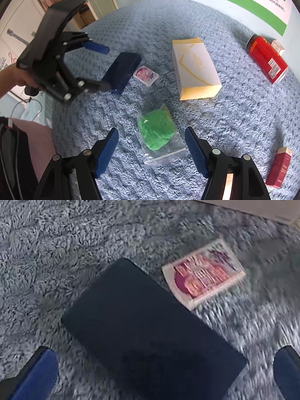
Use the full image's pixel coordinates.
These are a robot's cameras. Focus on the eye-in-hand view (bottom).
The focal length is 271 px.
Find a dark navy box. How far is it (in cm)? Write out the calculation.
Location: (153, 345)
Endpoints: (120, 383), (185, 307)
Apparent span = √((185 - 120)² + (383 - 307)²) = 100 px
Physical span ≈ 5.2 cm
Distance from the camera = focal length × physical span / apparent span = 271 × 5.2 / 100 = 14.1 cm
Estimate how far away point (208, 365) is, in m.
0.13
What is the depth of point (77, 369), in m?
0.14
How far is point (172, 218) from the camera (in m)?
0.17
